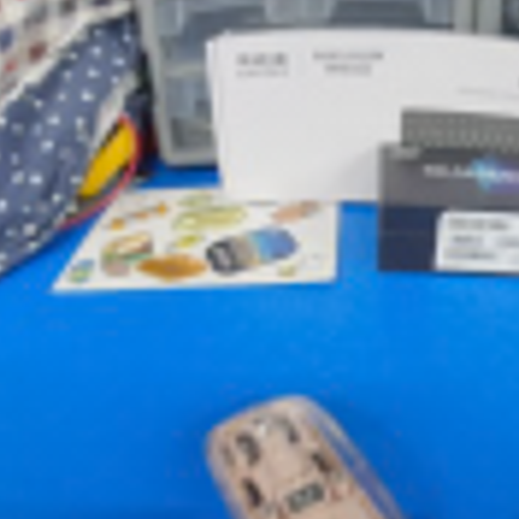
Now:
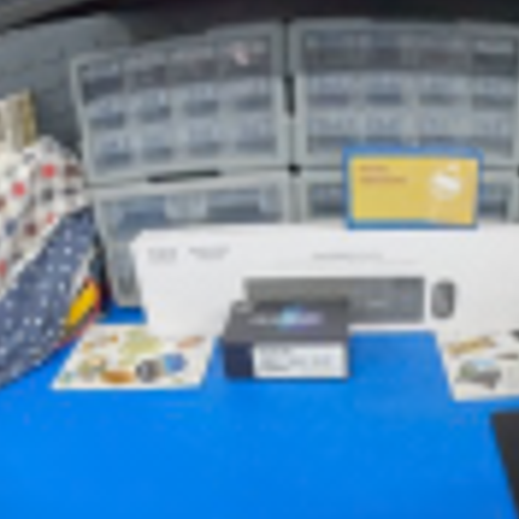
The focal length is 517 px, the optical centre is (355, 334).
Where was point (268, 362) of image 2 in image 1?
[460, 242]
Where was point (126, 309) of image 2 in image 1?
[183, 170]
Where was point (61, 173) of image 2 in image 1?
out of view
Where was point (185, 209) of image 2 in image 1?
[297, 7]
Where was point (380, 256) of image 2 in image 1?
out of view
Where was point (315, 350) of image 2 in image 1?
out of view
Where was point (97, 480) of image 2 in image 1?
[147, 475]
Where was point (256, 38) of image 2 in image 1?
out of view
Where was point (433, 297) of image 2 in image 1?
out of view
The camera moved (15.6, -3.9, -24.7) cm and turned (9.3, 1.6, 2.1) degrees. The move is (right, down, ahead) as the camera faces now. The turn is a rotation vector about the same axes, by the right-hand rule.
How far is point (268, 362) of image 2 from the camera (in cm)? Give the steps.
In image 1: (460, 242)
Lens distortion: small
Corrected for the turn = (460, 242) rotated by (-9.3, -1.6, -2.1) degrees = (442, 324)
Disparity in x = 442 − 268 = 174 px
Pixels from centre = 442 − 355 = 87 px
Depth = (focal length × move right − pixels from centre × move ahead) ÷ disparity = (517 × 15.6 − 87 × (-24.7)) ÷ 174 = (8065.2 − (-2148.9)) ÷ 174 = 10214.1 ÷ 174 = 58.7 cm
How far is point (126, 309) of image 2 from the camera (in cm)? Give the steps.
In image 1: (183, 170)
Lens distortion: too large to triangulate
Depth by eye ≈ 73.7 cm
